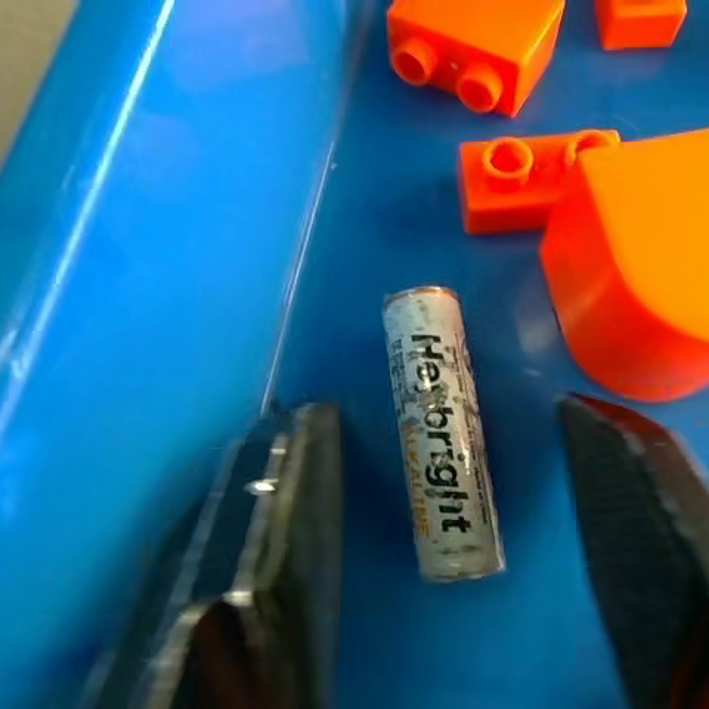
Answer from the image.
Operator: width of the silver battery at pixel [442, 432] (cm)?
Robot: 1.3
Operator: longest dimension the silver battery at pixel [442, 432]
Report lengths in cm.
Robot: 4.6
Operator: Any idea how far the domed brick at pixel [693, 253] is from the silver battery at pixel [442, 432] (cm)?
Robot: 4.4
